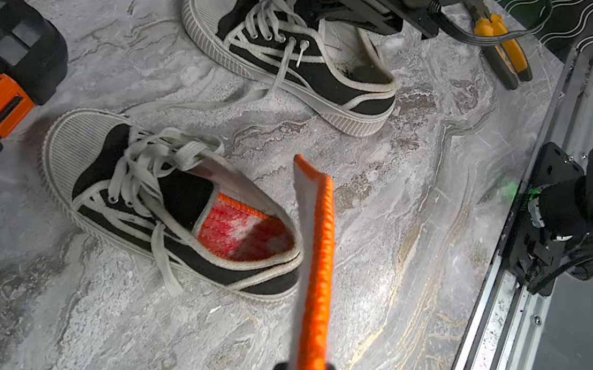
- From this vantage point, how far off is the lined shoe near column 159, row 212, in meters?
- 0.284 meters
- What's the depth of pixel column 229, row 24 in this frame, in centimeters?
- 39.2 centimeters
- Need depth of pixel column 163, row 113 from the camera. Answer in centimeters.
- 36.3 centimeters
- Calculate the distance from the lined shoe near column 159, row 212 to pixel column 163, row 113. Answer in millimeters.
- 120 millimeters
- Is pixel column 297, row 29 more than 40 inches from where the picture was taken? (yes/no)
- no
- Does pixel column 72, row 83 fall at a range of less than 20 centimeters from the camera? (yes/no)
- no
